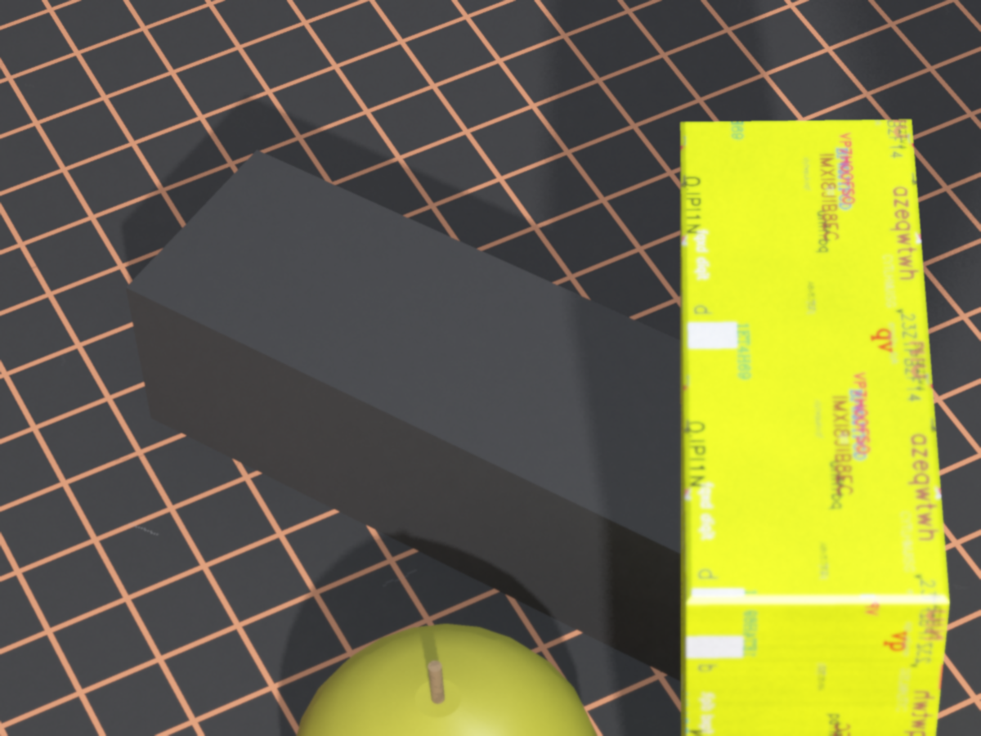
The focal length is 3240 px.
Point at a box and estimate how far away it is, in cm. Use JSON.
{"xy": [807, 435], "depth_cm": 49.1}
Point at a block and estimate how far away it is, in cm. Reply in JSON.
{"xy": [427, 397], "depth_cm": 66.0}
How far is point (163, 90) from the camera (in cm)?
78.4
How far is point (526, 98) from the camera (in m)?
0.777
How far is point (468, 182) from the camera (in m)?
0.759
